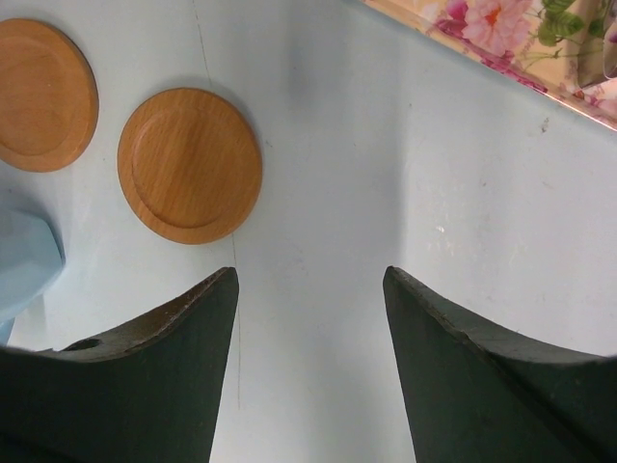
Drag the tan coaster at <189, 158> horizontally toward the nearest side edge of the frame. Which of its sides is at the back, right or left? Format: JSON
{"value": "right"}

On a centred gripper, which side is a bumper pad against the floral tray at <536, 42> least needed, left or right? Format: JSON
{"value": "left"}

